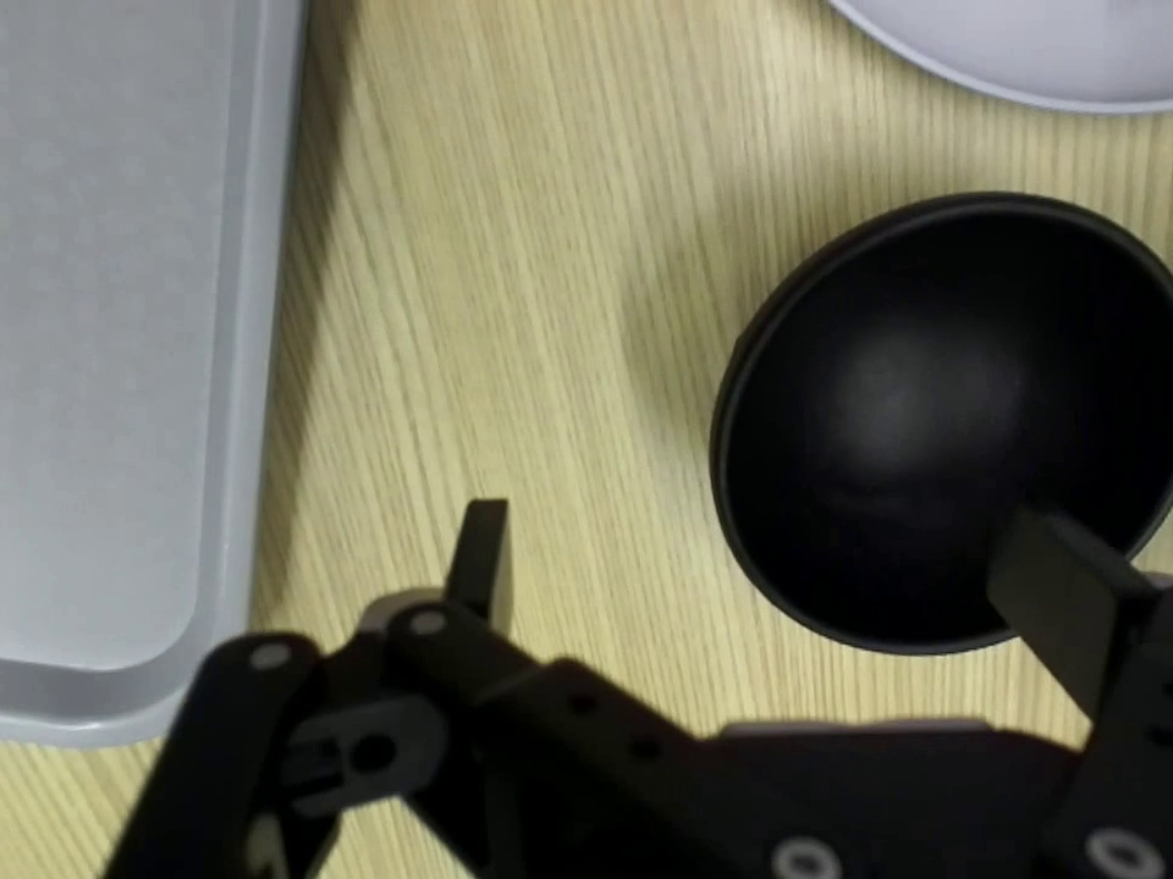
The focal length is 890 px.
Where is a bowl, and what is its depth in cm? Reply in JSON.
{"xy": [963, 380], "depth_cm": 25.8}
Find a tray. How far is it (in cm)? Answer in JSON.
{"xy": [40, 144], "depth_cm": 23.8}
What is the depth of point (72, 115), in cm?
23.5
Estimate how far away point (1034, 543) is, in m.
0.143
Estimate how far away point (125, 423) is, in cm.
26.9
